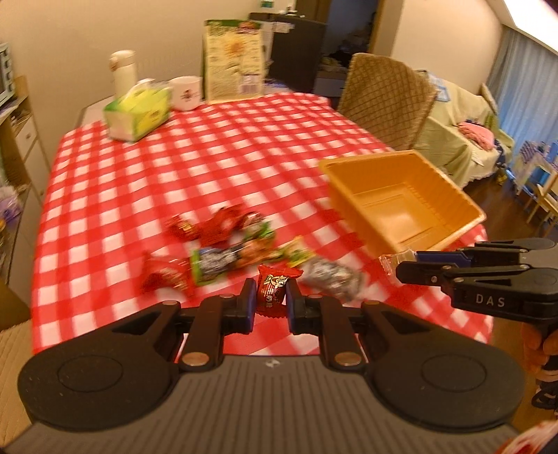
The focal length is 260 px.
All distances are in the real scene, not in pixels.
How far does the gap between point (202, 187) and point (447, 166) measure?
2.042 metres

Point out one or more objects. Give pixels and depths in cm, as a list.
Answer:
- white bottle (122, 71): 49.7 cm
- red checked tablecloth (157, 167): 43.8 cm
- woven chair (387, 101): 96.4 cm
- green tissue box (139, 111): 47.0 cm
- white mug (186, 92): 59.7 cm
- tall cereal-like box (233, 59): 66.6 cm

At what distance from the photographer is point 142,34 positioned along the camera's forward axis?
2.990 ft

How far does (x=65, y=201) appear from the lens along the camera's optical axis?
0.348 m

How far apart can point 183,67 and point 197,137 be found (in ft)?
3.073

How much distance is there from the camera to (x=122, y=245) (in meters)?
0.308

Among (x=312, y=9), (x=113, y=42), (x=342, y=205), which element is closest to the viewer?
(x=342, y=205)

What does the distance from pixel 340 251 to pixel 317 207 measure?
0.089 metres

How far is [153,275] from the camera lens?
256 mm

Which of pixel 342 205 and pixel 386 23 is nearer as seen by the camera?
pixel 342 205

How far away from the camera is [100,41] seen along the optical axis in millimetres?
816

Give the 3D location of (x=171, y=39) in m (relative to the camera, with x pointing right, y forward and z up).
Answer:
(-0.510, 1.008, 0.914)

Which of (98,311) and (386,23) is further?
(386,23)

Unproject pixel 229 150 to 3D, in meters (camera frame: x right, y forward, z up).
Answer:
(-0.086, 0.505, 0.141)

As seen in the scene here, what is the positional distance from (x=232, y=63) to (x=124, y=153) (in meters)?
0.429

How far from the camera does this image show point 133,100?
46.7 centimetres

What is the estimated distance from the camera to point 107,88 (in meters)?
1.014

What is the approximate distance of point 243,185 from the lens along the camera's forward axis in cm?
43.0
